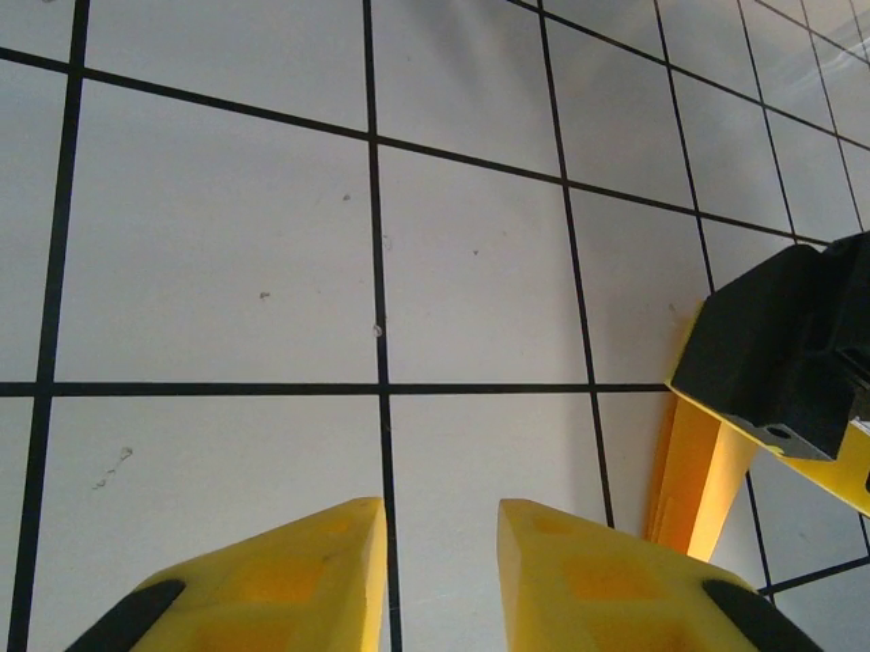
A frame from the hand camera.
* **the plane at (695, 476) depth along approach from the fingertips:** 111 mm
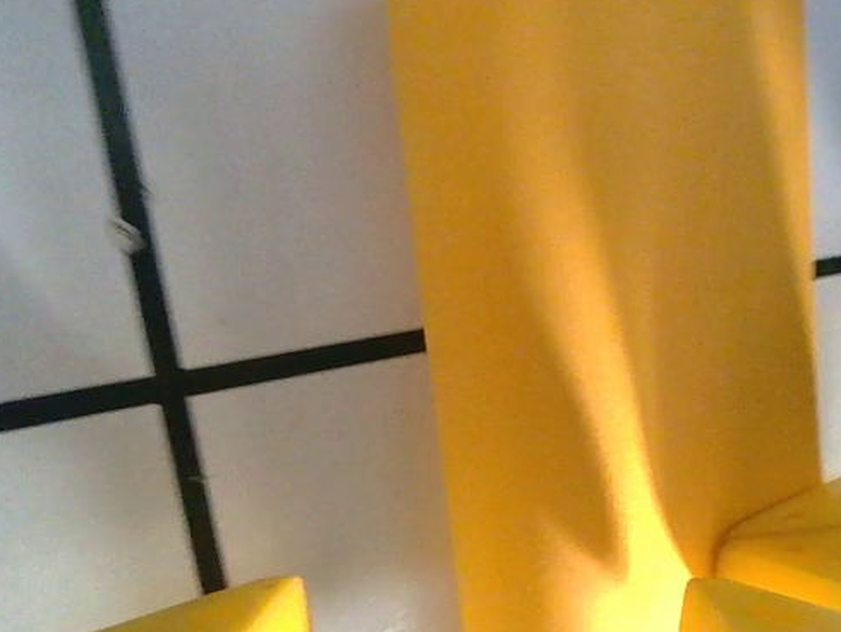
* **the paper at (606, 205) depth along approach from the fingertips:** 48 mm
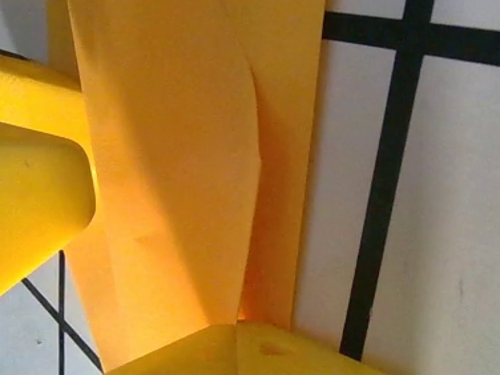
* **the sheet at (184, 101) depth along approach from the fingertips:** 24 mm
